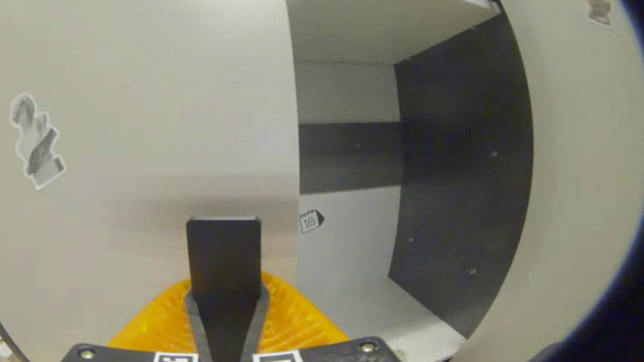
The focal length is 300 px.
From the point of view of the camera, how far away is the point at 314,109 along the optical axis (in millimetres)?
322

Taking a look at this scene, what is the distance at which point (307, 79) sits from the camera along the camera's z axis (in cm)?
31.2

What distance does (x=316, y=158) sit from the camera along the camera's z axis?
1.092ft

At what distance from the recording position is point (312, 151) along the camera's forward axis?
0.330 m
